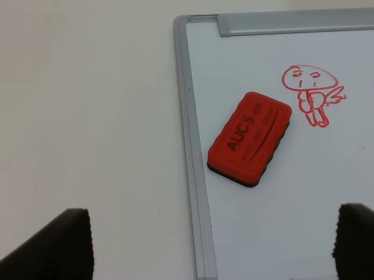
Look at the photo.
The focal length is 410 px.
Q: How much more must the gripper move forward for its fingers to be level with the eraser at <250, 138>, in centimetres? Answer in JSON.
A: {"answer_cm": 28.6}
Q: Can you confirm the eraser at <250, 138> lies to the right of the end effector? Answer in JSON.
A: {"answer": true}
